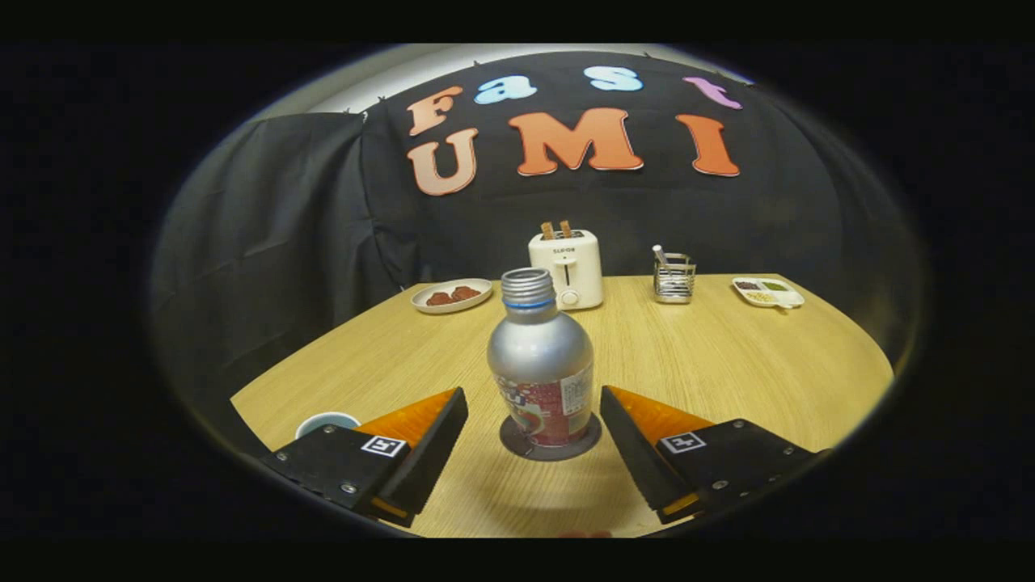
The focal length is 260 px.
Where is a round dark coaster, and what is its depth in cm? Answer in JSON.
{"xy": [552, 453], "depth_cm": 19.5}
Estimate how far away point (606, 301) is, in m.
0.573
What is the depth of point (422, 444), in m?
0.079
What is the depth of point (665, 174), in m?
0.597
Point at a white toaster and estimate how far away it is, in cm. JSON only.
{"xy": [567, 267], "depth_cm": 51.2}
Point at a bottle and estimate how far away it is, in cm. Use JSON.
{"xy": [540, 367], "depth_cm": 15.0}
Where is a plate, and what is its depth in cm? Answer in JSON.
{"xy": [451, 295], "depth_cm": 72.3}
